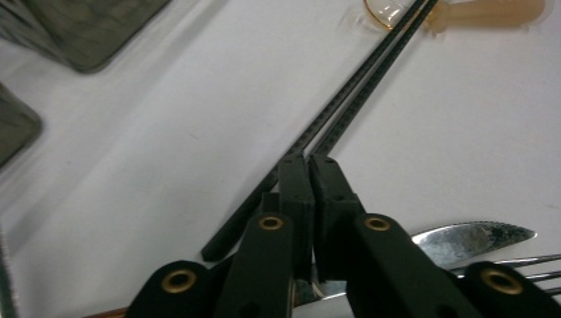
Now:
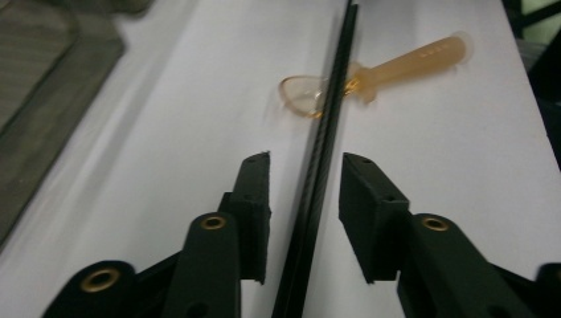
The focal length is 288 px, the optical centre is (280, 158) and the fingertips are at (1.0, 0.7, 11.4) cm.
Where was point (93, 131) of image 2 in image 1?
out of view
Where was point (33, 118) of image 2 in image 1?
out of view
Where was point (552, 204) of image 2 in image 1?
out of view
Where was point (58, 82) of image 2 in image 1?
out of view
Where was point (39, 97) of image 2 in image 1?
out of view
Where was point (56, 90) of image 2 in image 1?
out of view
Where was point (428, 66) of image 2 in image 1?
[503, 15]
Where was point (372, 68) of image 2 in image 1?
[451, 4]
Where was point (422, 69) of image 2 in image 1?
[496, 17]
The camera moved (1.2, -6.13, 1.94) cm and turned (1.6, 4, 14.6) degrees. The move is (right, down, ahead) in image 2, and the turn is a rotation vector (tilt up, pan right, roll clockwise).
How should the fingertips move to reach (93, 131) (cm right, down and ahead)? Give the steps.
In image 1: out of view, so can't triangulate
Depth ≈ 15.8 cm
Right of the camera = (x - centre x) · depth / focal length = (93 - 280) · 15.8 / 288 = -10.3 cm
Down from the camera = (y - centre y) · depth / focal length = (131 - 158) · 15.8 / 288 = -1.5 cm
From the fingertips = (right, down, depth) - fingertips = (-10.3, -1.5, 15.8) - (1.0, 0.7, 11.4) = (-11.3, -2.2, 4.4) cm
If I closed now, would that point be between the fingertips? no
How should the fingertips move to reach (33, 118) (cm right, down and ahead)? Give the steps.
In image 1: out of view, so can't triangulate
Depth ≈ 13.1 cm
Right of the camera ≈ -11.4 cm
Down from the camera ≈ -1.9 cm
From the fingertips = (right, down, depth) - fingertips = (-11.4, -1.9, 13.1) - (1.0, 0.7, 11.4) = (-12.4, -2.6, 1.7) cm
If I closed now, would that point be between the fingertips? no
